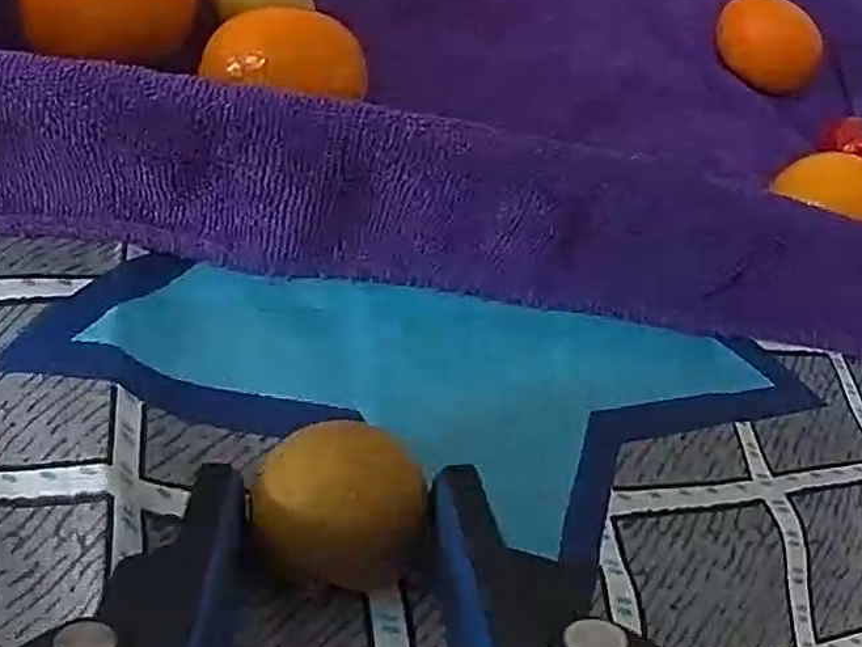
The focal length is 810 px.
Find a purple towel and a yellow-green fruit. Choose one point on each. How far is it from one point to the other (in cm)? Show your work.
Purple towel: pixel (481, 174), depth ≈ 14.4 cm
Yellow-green fruit: pixel (337, 502), depth ≈ 11.0 cm
Gap across the image ≈ 5.7 cm
Depth gap = 14.4 - 11.0 = 3.4 cm
Straight-line distance = √(gap across the image² + depth gap²) = √(5.7² + 3.4²) = 6.6 cm
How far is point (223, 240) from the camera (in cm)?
15.3
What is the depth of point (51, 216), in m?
0.15
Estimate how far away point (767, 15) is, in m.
0.24
